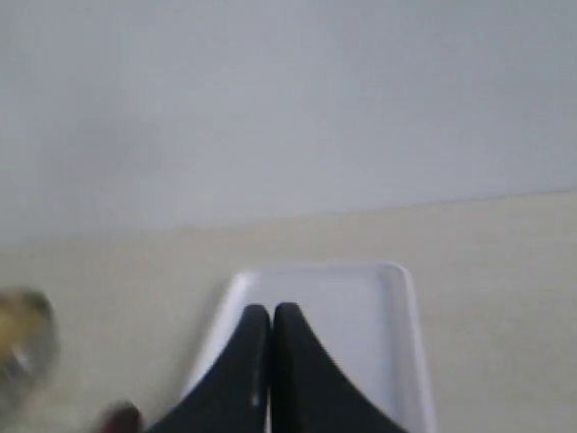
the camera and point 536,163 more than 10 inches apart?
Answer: Yep.
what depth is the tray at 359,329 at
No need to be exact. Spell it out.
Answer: Nineteen inches.
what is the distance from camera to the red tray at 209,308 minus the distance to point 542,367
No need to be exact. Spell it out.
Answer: Not in the image.
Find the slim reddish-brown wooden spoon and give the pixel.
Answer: Not found.
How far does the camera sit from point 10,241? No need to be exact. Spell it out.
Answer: Thirty inches.
